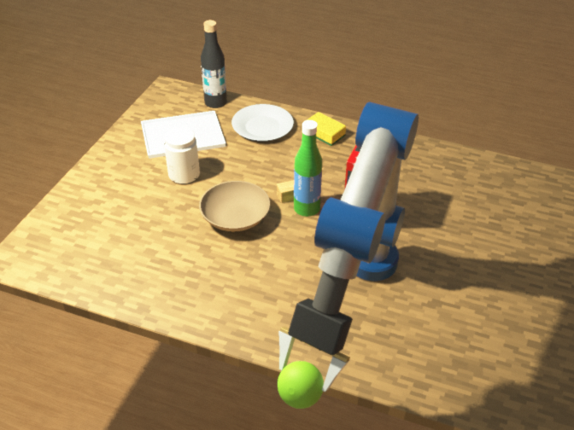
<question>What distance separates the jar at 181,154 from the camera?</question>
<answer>approximately 1.60 meters</answer>
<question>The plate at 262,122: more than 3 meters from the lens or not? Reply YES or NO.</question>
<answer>NO</answer>
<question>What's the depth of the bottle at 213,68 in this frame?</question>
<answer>approximately 1.81 meters</answer>
